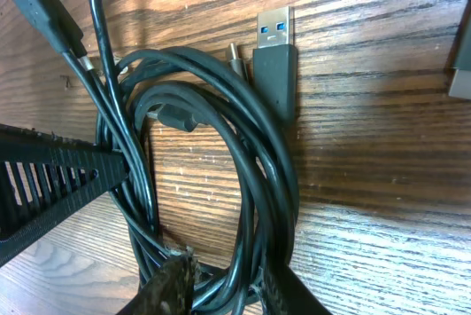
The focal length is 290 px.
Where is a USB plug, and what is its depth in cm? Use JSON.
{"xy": [275, 51], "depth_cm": 10.0}
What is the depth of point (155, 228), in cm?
16.4
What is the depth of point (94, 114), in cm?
17.2
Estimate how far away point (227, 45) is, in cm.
11.4
